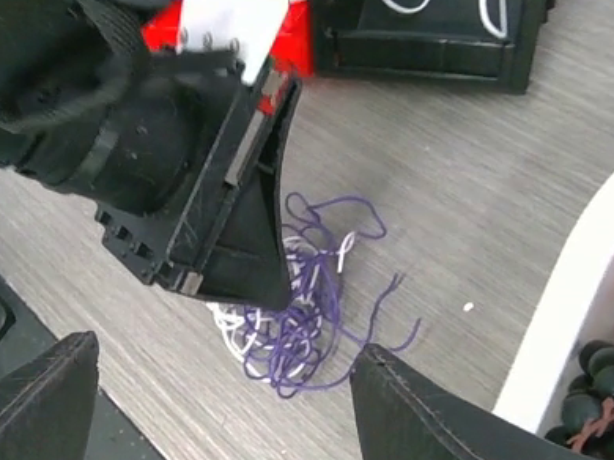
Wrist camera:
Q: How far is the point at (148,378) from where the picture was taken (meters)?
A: 0.394 m
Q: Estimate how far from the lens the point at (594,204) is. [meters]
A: 0.205 m
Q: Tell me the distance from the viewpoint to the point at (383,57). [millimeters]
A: 359 mm
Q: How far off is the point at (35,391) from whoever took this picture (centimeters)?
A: 10.0 cm
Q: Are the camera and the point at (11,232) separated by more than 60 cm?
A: no
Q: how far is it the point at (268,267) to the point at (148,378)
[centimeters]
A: 15.5 cm
